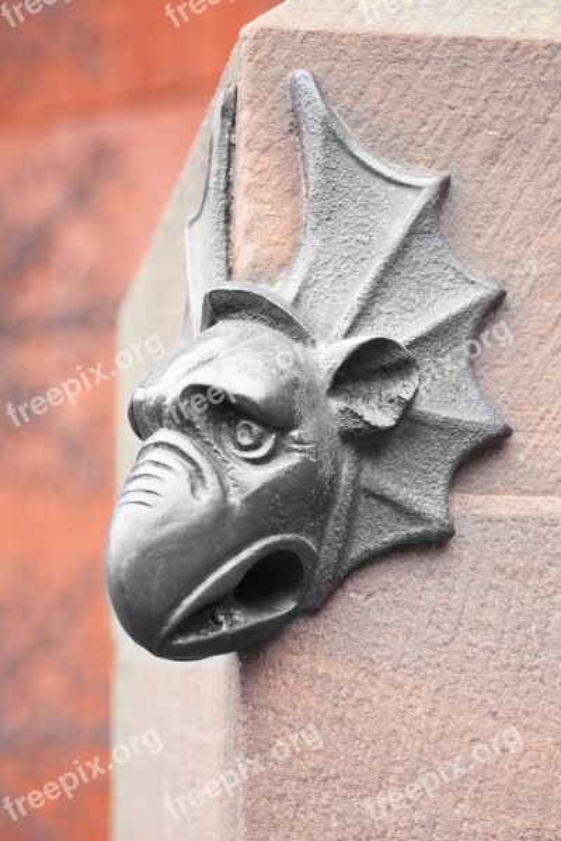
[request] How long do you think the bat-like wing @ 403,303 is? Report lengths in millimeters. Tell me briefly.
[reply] Tip to tip, the bat-like wing @ 403,303 measures about 273 millimetres.
